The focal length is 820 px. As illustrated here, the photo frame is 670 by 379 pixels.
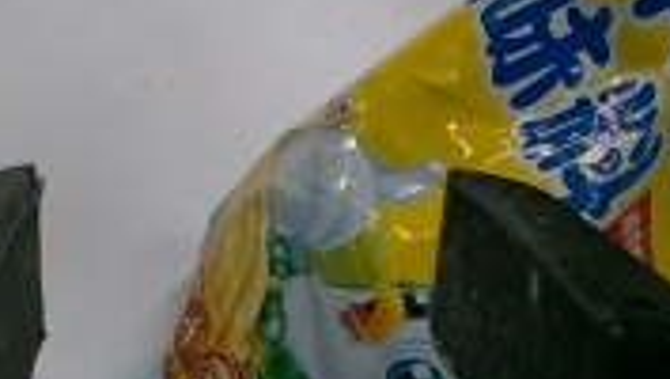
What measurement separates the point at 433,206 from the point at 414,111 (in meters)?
0.019

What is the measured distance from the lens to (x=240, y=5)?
29.6cm

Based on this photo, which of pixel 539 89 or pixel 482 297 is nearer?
pixel 482 297

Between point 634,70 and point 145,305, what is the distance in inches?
5.13

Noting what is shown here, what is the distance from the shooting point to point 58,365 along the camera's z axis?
19.3cm

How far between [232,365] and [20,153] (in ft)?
0.313

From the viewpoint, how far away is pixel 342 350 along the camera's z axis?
153 mm

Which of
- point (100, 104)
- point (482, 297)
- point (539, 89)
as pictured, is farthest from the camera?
point (100, 104)

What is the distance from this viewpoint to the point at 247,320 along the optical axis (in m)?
0.169

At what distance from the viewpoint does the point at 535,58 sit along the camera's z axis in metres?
0.150

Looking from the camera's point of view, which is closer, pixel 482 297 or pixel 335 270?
pixel 482 297

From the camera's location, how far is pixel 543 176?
0.466ft

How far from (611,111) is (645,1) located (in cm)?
1.8

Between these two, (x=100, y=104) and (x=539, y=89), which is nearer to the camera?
(x=539, y=89)

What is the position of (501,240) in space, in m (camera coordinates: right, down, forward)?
(0.017, 0.006, 0.095)

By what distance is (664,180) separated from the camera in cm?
12.4

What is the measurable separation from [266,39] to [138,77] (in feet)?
0.184

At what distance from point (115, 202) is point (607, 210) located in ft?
0.454

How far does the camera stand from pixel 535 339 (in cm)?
8.7

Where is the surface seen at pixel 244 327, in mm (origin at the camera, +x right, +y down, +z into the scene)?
(-19, 29, 170)

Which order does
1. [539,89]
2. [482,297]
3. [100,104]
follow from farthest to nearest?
[100,104] → [539,89] → [482,297]

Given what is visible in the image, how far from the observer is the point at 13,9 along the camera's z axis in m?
0.245

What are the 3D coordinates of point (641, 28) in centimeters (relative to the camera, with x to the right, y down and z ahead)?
(4.6, -2.5, 14.3)
